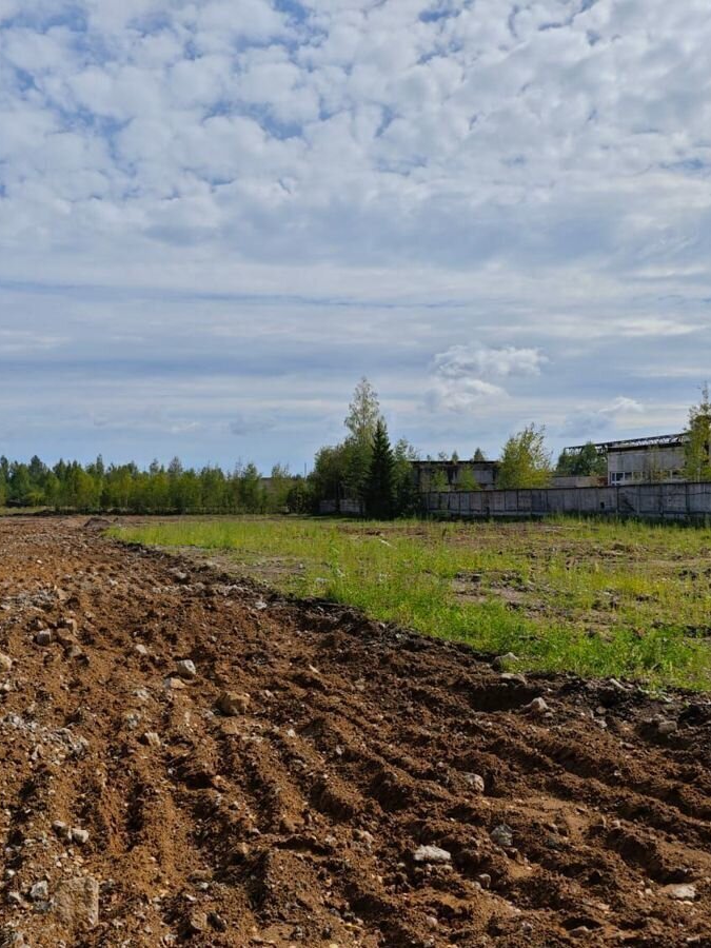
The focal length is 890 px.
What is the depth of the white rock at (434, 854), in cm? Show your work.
Endpoints: (412, 853), (451, 856)
Actual size ~ 19.7 cm
Size in pixels = sqrt((451 - 412)**2 + (856 - 853)**2) = 39 px
Depth = focal length * actual size / size in pixels = 890 * 19.7 / 39 = 449.6 cm
